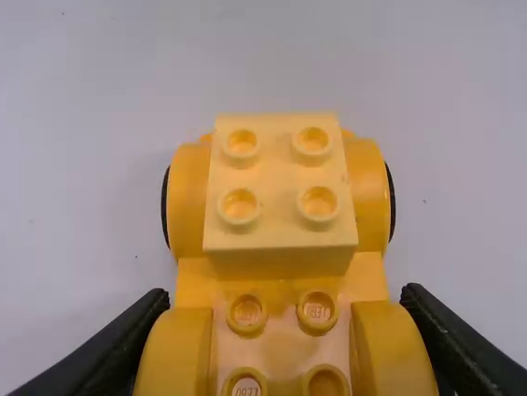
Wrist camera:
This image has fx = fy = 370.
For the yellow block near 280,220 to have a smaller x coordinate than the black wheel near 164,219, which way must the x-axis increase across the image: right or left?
left
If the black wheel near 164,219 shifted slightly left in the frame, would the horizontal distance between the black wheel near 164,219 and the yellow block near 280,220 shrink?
no
